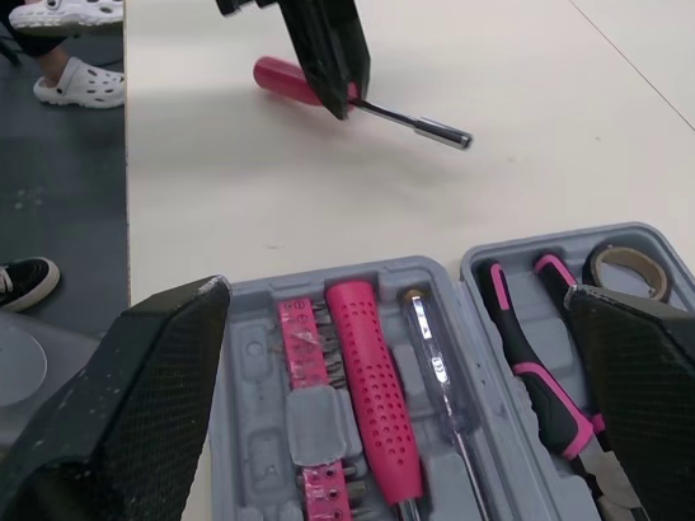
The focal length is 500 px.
farther object (point (562, 433) | point (610, 369)): Point (562, 433)
point (57, 286) depth beyond point (314, 173): 77.5 cm
camera-to-point (535, 376) distance: 21.8 cm
measured depth of point (250, 322): 24.5 cm
depth to point (670, 282): 25.1 cm
